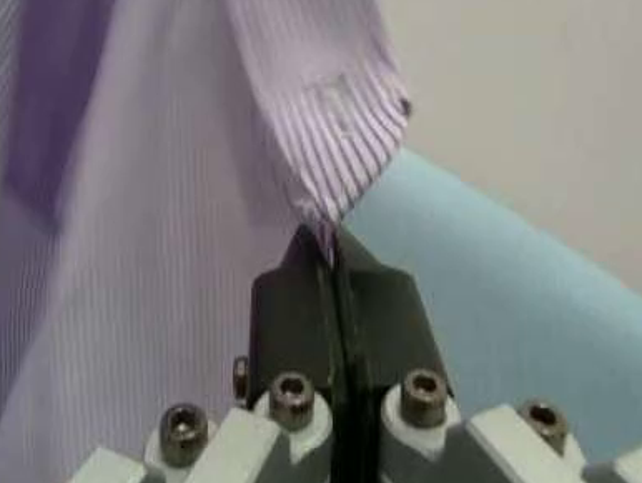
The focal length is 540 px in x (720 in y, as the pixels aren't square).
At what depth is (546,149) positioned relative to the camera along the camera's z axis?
0.541 m

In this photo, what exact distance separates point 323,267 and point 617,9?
1.681ft

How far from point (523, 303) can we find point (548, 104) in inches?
6.19

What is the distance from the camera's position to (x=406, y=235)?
47.3cm

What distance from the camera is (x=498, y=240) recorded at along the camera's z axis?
0.490 metres

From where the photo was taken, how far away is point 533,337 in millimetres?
468

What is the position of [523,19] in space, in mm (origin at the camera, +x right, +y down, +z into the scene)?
(188, -156, 530)

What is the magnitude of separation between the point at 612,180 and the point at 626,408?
0.169 m

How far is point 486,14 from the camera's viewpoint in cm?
53.2

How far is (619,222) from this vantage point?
0.543m

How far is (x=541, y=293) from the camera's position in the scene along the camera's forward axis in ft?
1.571

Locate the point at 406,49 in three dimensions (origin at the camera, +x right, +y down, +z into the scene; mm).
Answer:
(82, -140, 540)

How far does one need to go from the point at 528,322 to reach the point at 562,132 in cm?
15.6

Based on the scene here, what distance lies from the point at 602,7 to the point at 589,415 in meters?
0.278

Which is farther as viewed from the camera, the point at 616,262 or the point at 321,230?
the point at 616,262

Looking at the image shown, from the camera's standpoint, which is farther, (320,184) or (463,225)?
(463,225)

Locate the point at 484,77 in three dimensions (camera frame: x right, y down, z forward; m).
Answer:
(0.156, -0.117, 0.538)

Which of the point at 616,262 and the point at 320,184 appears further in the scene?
the point at 616,262

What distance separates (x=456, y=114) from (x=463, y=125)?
0.42 inches

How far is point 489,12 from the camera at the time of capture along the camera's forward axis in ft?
1.744

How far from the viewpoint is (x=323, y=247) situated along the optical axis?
12.2 cm
